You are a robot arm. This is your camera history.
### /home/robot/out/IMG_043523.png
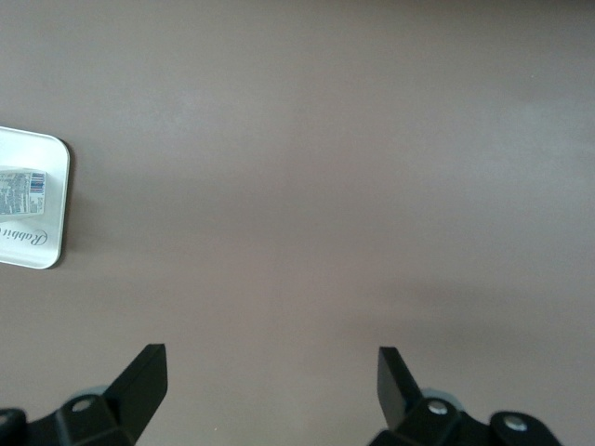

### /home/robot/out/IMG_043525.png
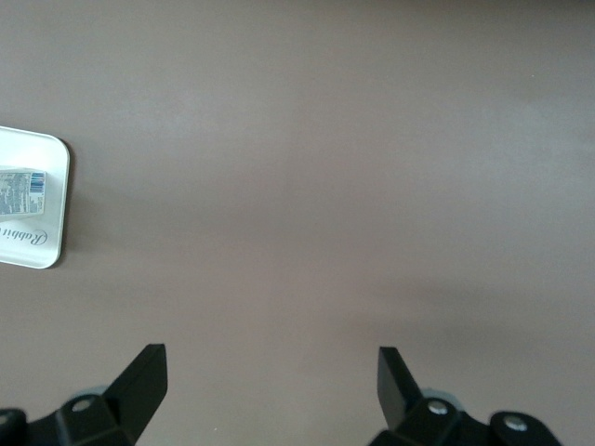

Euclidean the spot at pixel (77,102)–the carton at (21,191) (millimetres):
163
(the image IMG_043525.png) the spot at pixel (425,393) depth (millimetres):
615
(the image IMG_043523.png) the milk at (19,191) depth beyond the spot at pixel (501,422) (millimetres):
448
